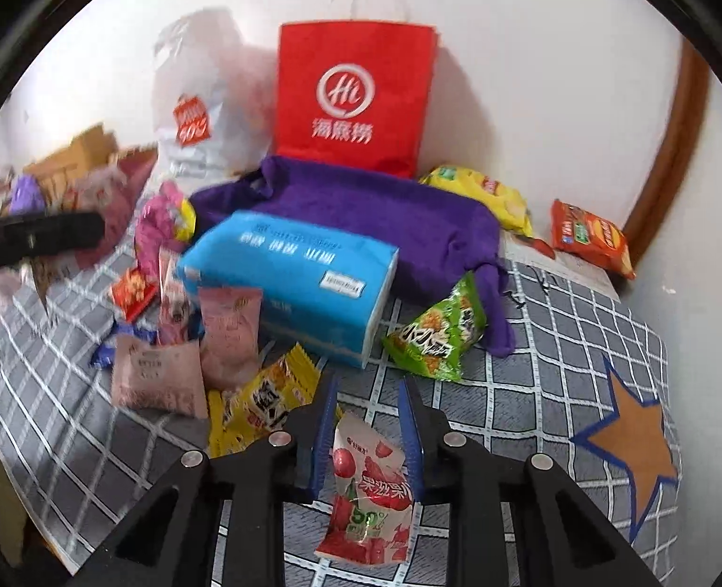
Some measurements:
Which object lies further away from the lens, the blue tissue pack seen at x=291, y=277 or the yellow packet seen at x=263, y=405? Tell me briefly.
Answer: Farther: the blue tissue pack
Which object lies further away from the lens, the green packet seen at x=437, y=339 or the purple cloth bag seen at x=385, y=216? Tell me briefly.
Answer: Farther: the purple cloth bag
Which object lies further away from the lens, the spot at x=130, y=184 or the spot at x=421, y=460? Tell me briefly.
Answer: Farther: the spot at x=130, y=184
